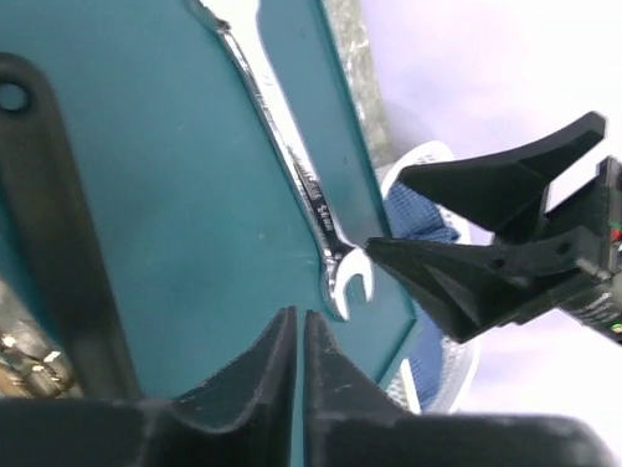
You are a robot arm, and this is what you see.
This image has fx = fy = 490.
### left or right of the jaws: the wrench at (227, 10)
Left

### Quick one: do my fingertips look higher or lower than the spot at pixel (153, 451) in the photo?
Higher

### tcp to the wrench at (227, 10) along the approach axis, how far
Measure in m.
0.15 m

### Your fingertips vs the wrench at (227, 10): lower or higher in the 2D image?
Lower

